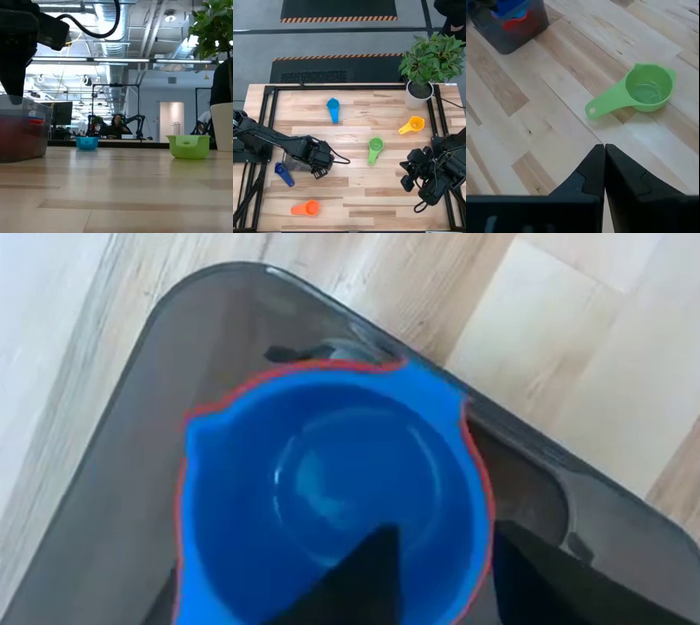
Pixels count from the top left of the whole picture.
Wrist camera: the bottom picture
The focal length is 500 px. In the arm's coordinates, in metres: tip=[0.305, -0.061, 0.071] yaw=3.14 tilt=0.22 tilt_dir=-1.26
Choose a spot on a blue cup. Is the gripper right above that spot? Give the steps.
Blue cup: pixel (310, 507)
Going straight down, the gripper lands at: (443, 488)
Offset right in the image: about -0.047 m
Offset up in the image: about -0.009 m
Image right, in the arm's axes = (cos(yaw), sin(yaw)) = (cos(3.14), sin(3.14)) = (-1.000, 0.002)
Image up, in the arm's axes = (-sin(yaw), cos(yaw)) = (-0.002, -1.000)
Move = offset right * image right + offset up * image up = -0.047 * (-1.000, 0.002) + (-0.009) * (-0.002, -1.000) = (0.047, 0.009) m
Target = tip + move = (0.305, -0.061) + (0.047, 0.009) = (0.352, -0.052) m
Distance to move = sqrt(0.047^2 + 0.009^2) = 0.048 m
Lined up (within 0.02 m)? 0.048 >= 0.02, so no
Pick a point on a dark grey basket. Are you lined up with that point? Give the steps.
Dark grey basket: pixel (131, 420)
Going straight down, the gripper lands at: (443, 488)
Offset right in the image: about -0.122 m
Offset up in the image: about 0.022 m
Image right, in the arm's axes = (cos(yaw), sin(yaw)) = (cos(3.14), sin(3.14)) = (-1.000, 0.002)
Image up, in the arm's axes = (-sin(yaw), cos(yaw)) = (-0.002, -1.000)
Move = offset right * image right + offset up * image up = -0.122 * (-1.000, 0.002) + 0.022 * (-0.002, -1.000) = (0.122, -0.022) m
Target = tip + move = (0.305, -0.061) + (0.122, -0.022) = (0.427, -0.083) m
Distance to move = sqrt(0.122^2 + (-0.022)^2) = 0.124 m
Lined up (within 0.02 m)? 0.124 >= 0.02, so no
